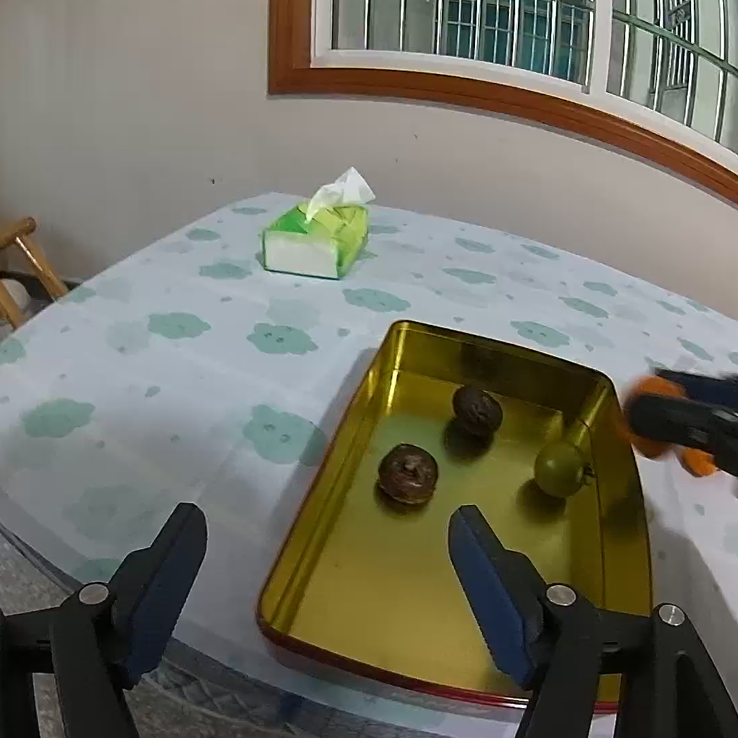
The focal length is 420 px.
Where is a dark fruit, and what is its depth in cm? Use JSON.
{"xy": [408, 473], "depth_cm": 23.2}
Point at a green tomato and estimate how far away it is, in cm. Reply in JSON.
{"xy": [559, 465], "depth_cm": 22.6}
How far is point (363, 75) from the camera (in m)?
0.716
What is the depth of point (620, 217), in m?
0.668
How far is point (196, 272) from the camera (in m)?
0.474
